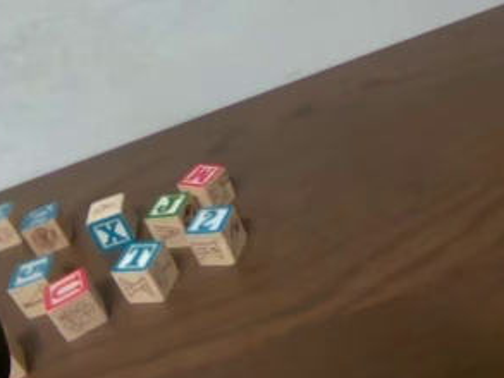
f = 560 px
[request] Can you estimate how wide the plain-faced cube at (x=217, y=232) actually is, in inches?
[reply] 1.6 inches
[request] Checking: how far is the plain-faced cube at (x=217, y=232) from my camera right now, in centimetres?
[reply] 37.6 centimetres
